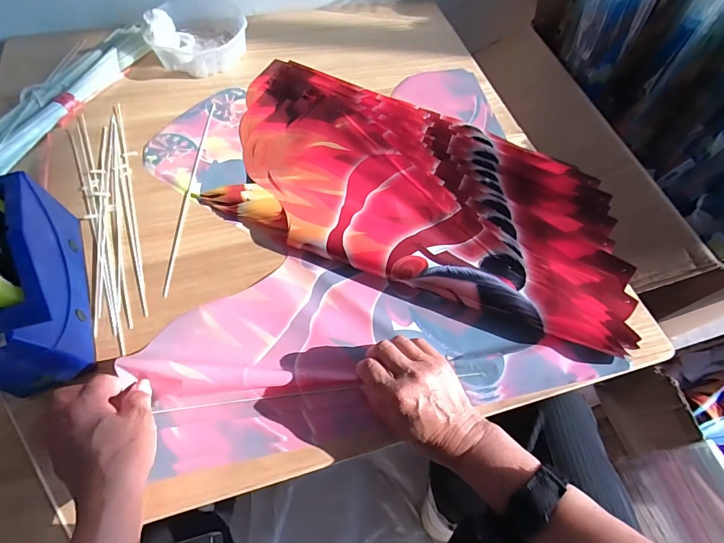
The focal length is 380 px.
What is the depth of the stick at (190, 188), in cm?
50.8
